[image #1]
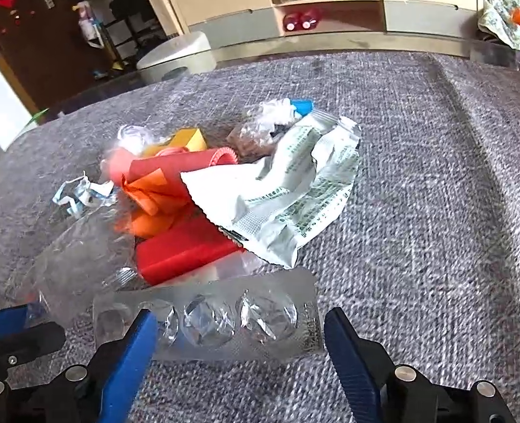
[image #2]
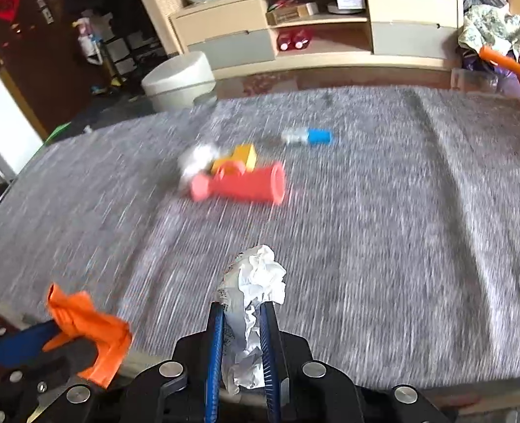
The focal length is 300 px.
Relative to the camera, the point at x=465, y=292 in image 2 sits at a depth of one hundred eighty-one millimetres.
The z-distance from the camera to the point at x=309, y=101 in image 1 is two hundred twenty-four millimetres.
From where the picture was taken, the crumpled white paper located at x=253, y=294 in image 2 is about one hundred ten millimetres away.
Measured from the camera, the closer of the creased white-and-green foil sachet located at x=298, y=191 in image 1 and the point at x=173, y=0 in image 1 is the creased white-and-green foil sachet located at x=298, y=191 in image 1.
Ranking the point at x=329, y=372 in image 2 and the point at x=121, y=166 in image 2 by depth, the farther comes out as the point at x=121, y=166 in image 2.
